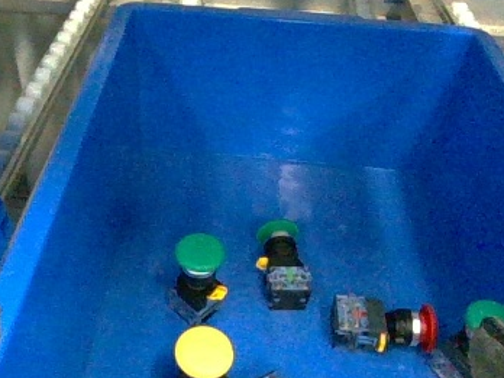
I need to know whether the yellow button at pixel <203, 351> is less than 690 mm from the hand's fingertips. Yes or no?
Yes.
